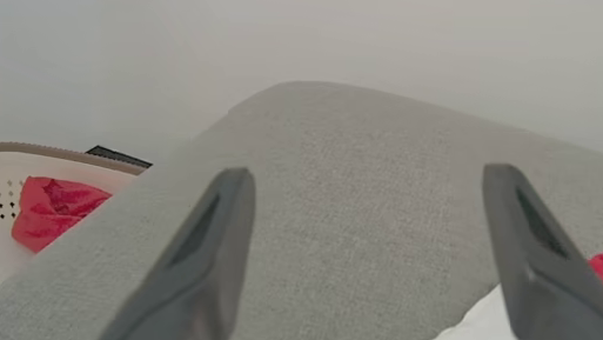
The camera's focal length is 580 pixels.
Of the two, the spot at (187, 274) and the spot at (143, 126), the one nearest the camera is the spot at (187, 274).
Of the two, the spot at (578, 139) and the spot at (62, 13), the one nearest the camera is the spot at (578, 139).
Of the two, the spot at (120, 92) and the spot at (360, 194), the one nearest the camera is the spot at (360, 194).
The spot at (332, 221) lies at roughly 36.7 cm from the camera.
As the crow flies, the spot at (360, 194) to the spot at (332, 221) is 3.6 cm.
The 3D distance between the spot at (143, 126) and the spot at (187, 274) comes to 90.1 cm.
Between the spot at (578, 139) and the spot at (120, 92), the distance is 66.8 cm.
